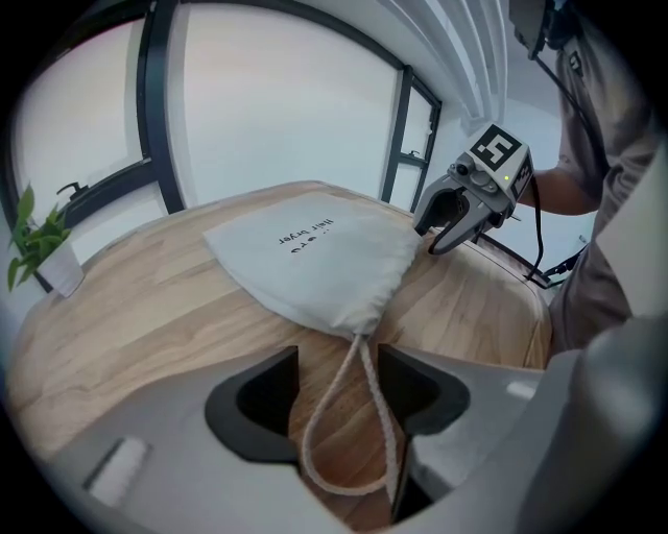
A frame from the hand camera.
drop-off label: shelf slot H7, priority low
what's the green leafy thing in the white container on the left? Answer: a potted plant
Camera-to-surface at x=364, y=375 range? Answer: 9.8 cm
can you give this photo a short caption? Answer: a white drawstring hair dryer bag lies on a wooden table between two grippers.
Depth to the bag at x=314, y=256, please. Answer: 14.6 cm
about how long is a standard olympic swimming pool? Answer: an olympic swimming pool is 50 metres long.
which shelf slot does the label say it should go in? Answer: slot H7
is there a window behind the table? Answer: yes, there are dark-framed windows behind it.
